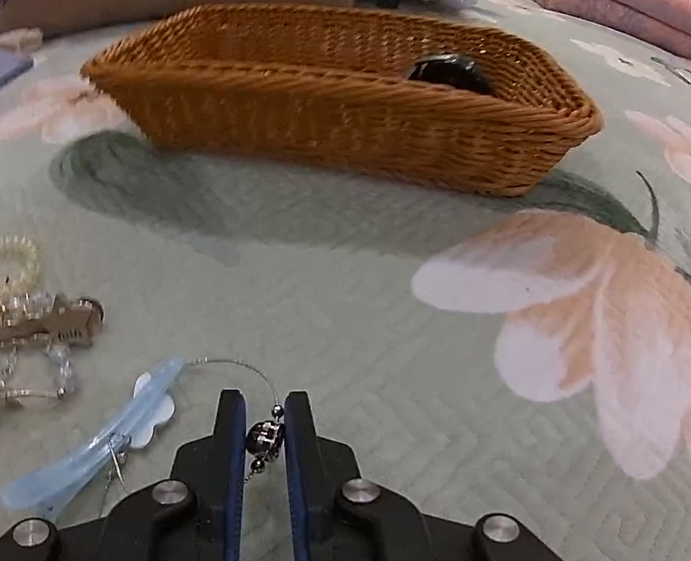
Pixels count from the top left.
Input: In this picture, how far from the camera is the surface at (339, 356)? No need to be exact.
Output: 6 in
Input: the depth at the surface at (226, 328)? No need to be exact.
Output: 7 in
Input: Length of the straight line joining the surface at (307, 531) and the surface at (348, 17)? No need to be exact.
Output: 14 in
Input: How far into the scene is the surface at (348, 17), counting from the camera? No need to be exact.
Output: 13 in
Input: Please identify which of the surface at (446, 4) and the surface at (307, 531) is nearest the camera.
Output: The surface at (307, 531)
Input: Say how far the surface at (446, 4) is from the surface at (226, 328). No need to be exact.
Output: 27 in
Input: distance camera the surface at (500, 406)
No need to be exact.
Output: 6 in
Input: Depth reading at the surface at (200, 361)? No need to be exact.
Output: 6 in
